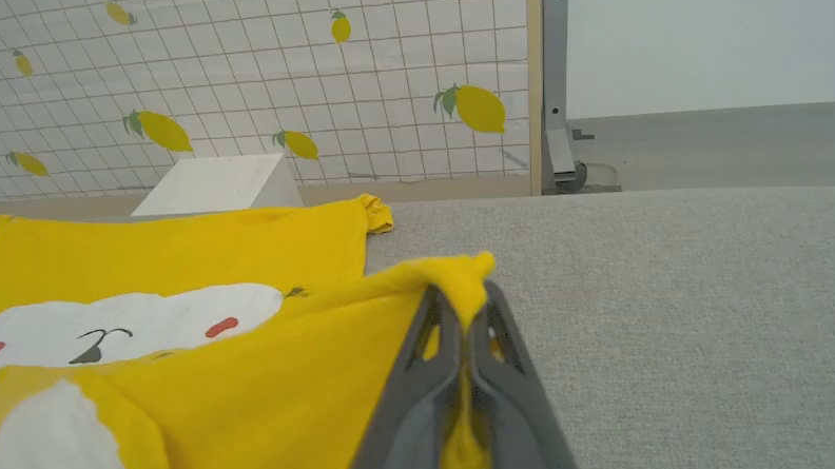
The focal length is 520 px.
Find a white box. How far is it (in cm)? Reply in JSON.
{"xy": [217, 183], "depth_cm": 90.8}
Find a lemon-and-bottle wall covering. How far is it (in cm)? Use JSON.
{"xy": [100, 23], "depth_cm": 82.2}
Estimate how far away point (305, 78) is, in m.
0.85
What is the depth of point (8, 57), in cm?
87.3
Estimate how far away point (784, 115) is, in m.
0.99
